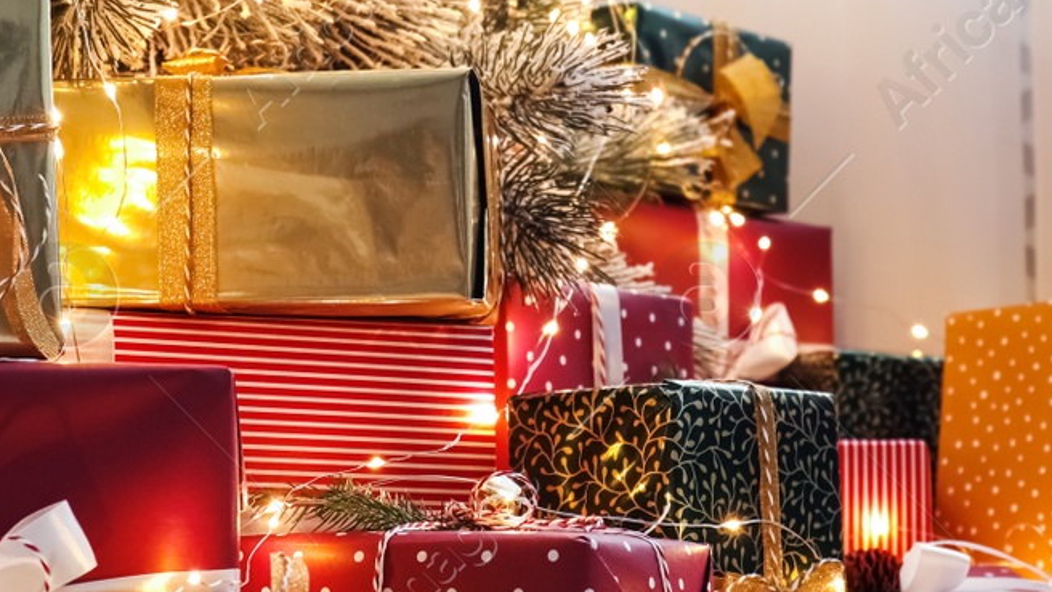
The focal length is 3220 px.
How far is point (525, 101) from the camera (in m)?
1.581
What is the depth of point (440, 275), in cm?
148.5
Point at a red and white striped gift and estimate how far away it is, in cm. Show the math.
Position in the image: (331, 393)
Opposite edges: (69, 331), (489, 433)
Apparent size = sqrt((489 - 69)**2 + (433 - 331)**2) = 432 px
Real size ~ 20.4 cm
Distance = focal length * real size / apparent size = 3220 * 20.4 / 432 = 152.1 cm
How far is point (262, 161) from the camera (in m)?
1.492
